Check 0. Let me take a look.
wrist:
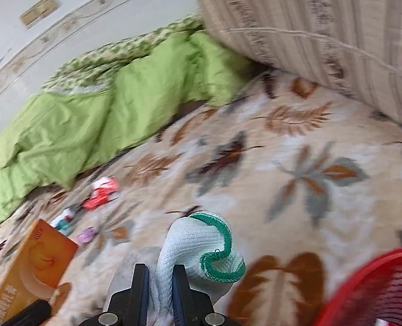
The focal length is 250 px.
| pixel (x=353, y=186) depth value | 27.5 cm |
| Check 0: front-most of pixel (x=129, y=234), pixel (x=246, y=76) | pixel (x=129, y=234) |
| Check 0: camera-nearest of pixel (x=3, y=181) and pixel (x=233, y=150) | pixel (x=233, y=150) |
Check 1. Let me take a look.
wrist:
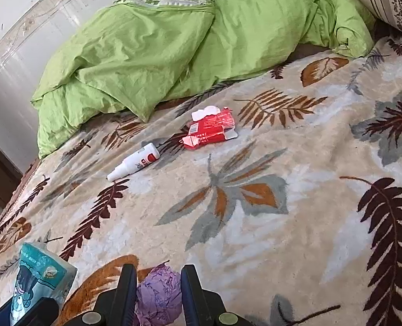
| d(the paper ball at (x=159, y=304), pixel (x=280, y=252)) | 13.2 cm |
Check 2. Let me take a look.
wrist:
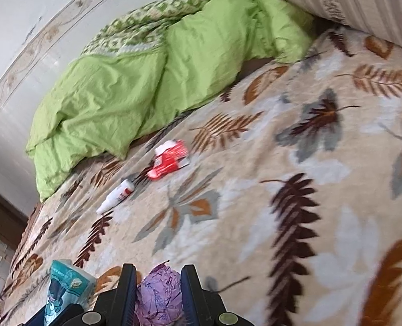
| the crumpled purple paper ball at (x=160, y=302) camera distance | 9.9 cm |
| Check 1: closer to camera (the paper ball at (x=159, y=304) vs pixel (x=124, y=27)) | the paper ball at (x=159, y=304) |
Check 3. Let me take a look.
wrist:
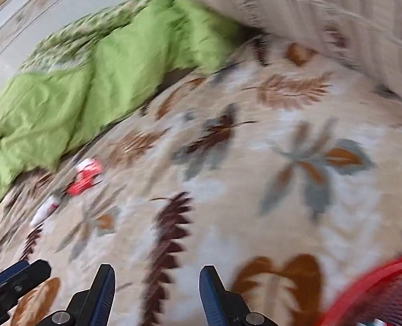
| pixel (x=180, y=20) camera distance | 66.8 cm |
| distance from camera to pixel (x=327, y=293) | 18.3 cm |
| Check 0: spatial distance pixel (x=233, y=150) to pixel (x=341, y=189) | 22.7 cm |
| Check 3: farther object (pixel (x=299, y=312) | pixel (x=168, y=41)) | pixel (x=168, y=41) |
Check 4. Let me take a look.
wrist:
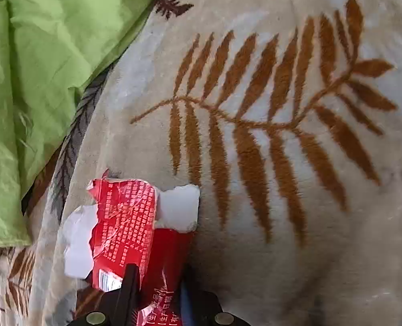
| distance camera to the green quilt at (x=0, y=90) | 20.3 cm |
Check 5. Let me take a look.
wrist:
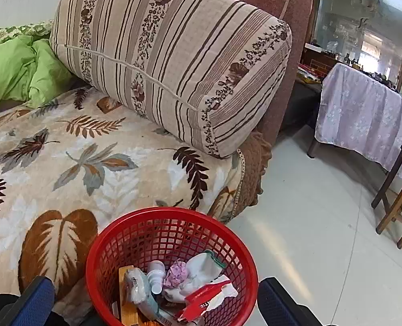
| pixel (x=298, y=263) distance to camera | 86.4 cm |
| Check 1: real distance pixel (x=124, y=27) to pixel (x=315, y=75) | 46.5 cm |
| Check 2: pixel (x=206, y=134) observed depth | 51.9 cm |
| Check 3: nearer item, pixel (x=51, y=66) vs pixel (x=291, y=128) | pixel (x=291, y=128) |
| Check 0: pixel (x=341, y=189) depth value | 28.1 cm |
